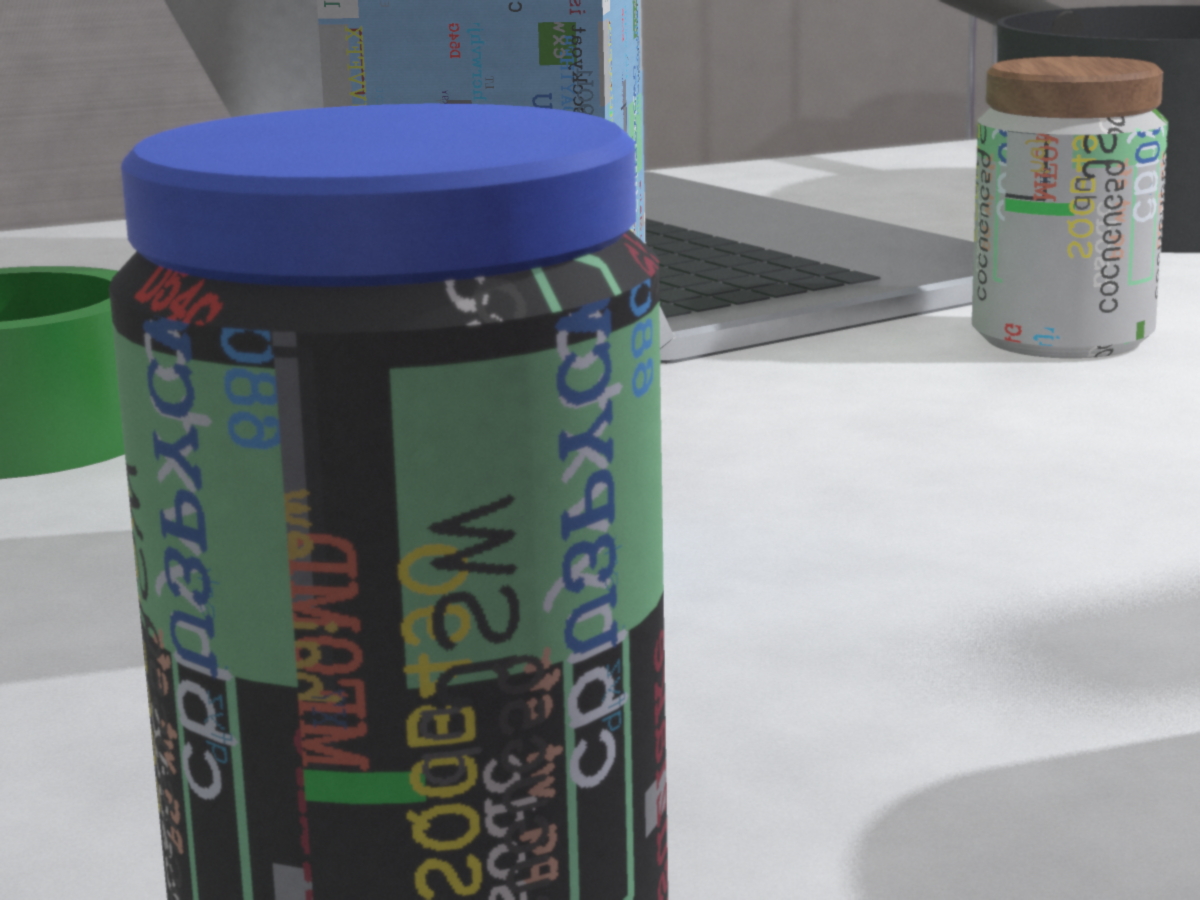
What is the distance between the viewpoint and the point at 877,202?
1072 mm

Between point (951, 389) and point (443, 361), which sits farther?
point (951, 389)

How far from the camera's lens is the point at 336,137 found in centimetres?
31.1

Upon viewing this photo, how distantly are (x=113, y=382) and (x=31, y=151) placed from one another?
6.856 ft

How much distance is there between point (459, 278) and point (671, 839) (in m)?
0.168

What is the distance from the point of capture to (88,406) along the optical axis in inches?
25.92

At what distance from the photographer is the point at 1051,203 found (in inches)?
29.19

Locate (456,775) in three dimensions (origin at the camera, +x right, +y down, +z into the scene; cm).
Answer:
(-2.1, 4.7, 29.7)

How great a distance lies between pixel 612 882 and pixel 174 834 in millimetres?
68

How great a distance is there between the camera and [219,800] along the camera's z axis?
1.006ft

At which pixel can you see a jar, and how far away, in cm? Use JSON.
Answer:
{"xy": [1069, 206], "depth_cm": 74.0}

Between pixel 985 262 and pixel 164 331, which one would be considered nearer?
pixel 164 331

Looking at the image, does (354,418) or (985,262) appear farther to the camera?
(985,262)

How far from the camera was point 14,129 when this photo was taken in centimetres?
262.8

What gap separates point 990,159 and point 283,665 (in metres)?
0.517

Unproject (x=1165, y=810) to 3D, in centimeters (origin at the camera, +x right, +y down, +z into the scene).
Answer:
(11.4, 7.3, 41.9)

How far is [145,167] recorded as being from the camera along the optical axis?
0.292m

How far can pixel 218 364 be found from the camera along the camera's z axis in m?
0.283
